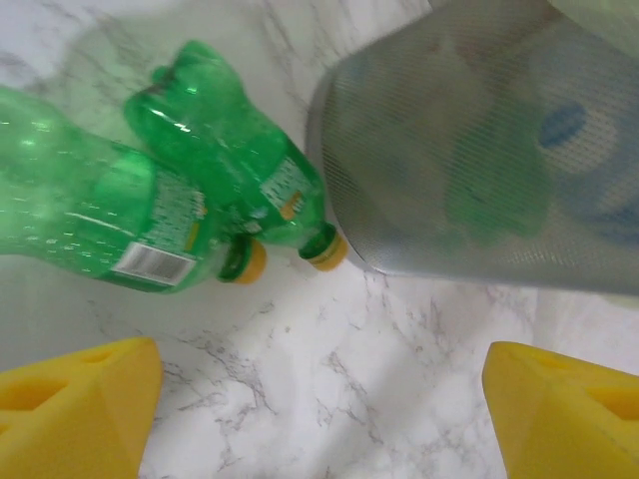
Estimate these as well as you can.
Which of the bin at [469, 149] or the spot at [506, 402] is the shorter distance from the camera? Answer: The spot at [506, 402]
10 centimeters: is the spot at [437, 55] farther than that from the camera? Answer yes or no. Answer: Yes
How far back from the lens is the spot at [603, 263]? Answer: 21.0 centimeters
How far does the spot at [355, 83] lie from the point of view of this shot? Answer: 28.5 centimeters
